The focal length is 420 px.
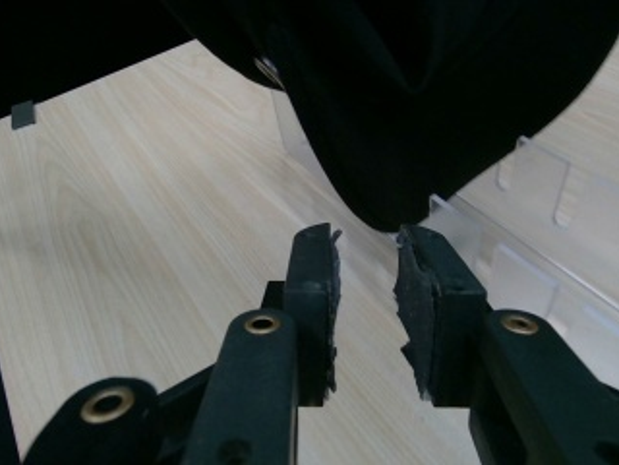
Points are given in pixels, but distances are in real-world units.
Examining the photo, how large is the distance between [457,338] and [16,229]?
0.34 meters

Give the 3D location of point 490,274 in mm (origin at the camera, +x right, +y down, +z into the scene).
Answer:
(84, 19, 191)

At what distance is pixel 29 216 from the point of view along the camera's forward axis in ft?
1.07

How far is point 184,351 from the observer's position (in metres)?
0.24

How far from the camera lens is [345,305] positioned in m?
0.24

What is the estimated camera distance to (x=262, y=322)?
0.07 meters

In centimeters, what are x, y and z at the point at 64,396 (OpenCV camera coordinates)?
(-13.0, 8.7, 22.9)

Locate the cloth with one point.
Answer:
[422,107]

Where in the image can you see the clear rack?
(546, 254)

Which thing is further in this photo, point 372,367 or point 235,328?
point 372,367

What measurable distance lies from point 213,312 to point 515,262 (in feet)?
0.55

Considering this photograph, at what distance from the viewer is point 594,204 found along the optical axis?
194 mm

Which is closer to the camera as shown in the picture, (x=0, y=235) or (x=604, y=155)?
(x=604, y=155)

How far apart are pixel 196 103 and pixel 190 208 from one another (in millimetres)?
140

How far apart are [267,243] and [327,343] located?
0.665 feet

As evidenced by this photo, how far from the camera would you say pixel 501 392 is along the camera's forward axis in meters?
0.06

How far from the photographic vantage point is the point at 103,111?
0.41 metres

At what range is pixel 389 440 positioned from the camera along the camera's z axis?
19.2 cm

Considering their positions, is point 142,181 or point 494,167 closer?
point 494,167
